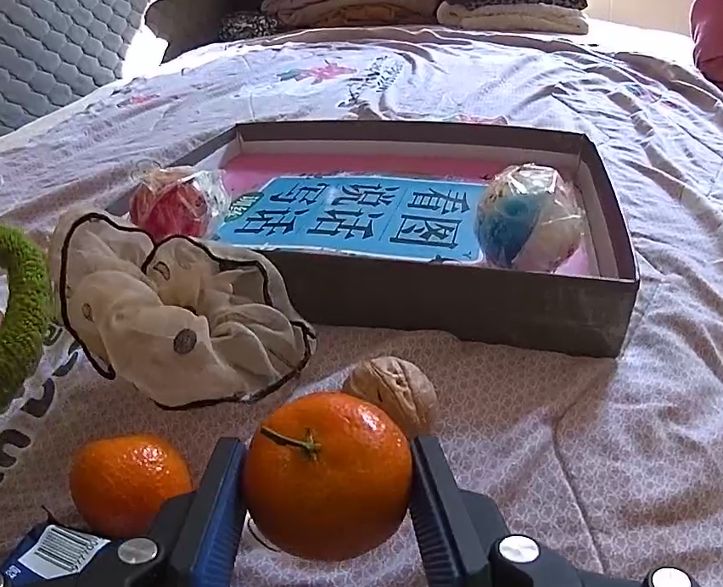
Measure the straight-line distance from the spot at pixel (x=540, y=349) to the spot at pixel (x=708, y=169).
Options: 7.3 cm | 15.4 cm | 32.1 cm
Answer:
32.1 cm
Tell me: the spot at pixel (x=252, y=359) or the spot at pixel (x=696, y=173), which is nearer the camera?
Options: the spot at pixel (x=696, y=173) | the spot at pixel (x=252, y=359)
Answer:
the spot at pixel (x=252, y=359)
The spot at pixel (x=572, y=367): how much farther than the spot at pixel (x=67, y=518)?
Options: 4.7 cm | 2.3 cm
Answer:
4.7 cm
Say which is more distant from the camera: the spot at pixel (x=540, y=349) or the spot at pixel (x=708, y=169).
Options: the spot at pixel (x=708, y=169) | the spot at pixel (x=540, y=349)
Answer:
the spot at pixel (x=708, y=169)
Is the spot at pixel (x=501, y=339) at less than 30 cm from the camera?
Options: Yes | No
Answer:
Yes
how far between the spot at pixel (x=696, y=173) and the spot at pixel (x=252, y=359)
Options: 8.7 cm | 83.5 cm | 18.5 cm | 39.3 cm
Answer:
39.3 cm
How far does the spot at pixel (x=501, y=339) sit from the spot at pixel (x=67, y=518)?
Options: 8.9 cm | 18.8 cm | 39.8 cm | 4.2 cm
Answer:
18.8 cm
